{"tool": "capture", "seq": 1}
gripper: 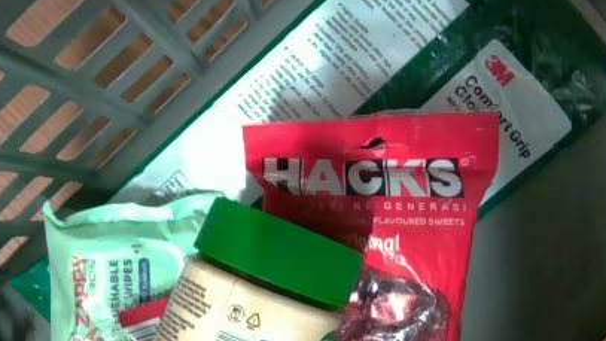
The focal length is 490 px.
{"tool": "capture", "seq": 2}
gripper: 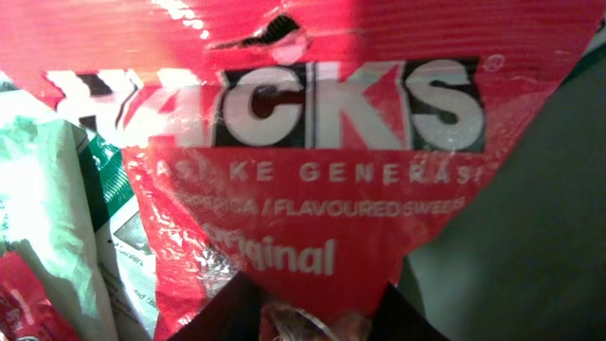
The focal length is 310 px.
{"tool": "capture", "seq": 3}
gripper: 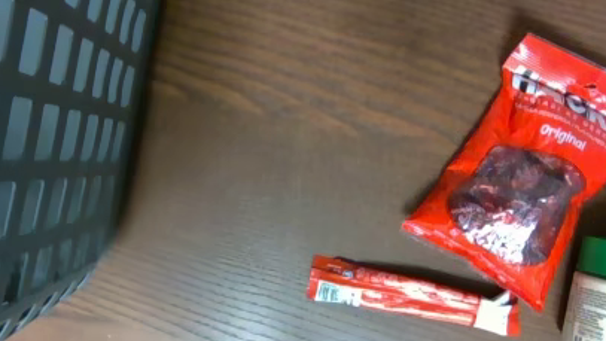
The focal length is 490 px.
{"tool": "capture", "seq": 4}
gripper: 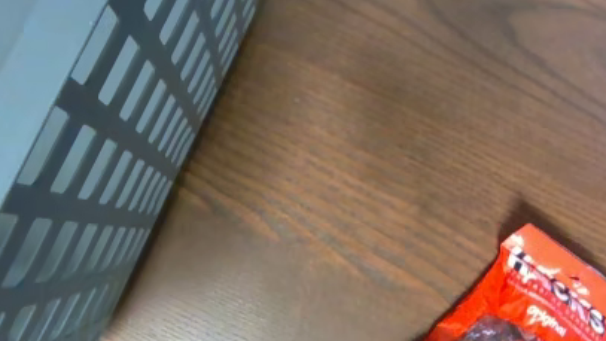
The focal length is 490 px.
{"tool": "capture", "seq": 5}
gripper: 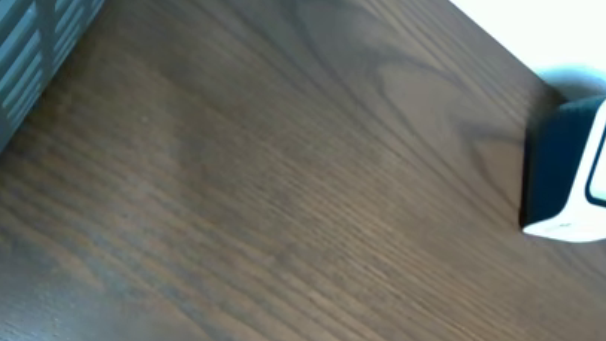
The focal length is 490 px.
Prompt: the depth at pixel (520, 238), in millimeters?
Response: approximately 441 mm

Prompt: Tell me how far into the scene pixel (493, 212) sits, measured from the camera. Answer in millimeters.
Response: approximately 433 mm

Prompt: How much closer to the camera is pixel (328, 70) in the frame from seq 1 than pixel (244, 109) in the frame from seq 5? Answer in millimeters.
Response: 112 mm

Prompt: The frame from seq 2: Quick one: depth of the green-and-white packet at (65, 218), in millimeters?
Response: approximately 90 mm

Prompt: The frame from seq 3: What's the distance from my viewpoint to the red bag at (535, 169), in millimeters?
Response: approximately 317 mm

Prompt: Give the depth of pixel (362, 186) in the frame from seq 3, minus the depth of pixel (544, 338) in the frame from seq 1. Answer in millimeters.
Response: 113 mm

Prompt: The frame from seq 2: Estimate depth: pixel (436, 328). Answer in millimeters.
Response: approximately 126 mm

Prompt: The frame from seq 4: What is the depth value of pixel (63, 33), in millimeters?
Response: approximately 125 mm

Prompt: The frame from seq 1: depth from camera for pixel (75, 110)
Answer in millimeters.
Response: approximately 186 mm

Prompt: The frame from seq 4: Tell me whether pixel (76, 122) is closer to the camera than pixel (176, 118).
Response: yes

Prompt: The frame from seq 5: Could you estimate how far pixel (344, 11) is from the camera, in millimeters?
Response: approximately 403 mm

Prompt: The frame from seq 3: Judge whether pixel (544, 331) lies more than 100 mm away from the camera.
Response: yes

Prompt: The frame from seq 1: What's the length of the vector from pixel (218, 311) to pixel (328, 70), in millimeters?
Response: approximately 133 mm

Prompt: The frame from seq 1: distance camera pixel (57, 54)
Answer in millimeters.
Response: approximately 152 mm

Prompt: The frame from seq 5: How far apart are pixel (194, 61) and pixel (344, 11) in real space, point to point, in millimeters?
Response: approximately 135 mm

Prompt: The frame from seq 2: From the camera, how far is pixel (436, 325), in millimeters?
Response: approximately 126 mm

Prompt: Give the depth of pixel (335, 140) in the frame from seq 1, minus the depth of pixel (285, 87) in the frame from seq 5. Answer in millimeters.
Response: -161 mm

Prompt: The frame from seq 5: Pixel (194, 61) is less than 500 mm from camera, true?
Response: yes

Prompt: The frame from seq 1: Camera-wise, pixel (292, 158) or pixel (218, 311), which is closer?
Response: pixel (218, 311)

